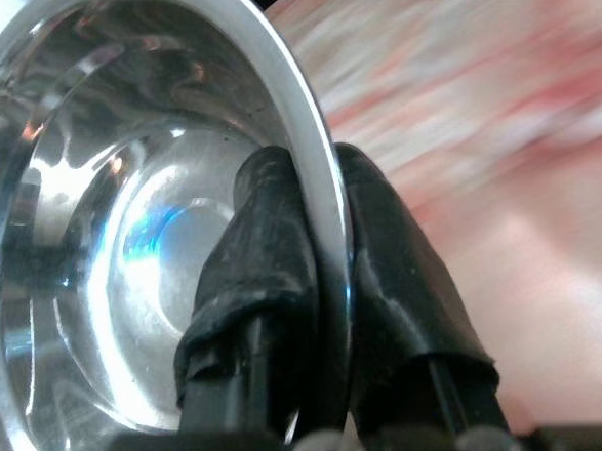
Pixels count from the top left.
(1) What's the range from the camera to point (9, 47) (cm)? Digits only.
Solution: 11.0
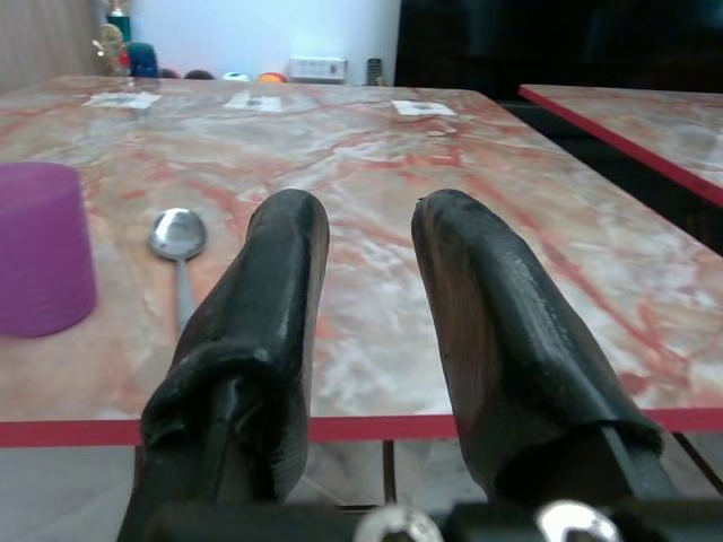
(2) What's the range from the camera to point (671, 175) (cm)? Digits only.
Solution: 56.8
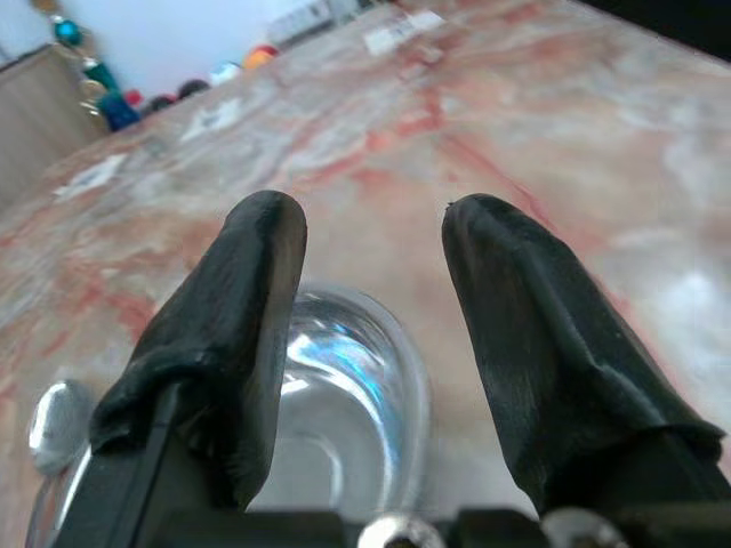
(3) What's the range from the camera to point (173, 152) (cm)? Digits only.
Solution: 65.2
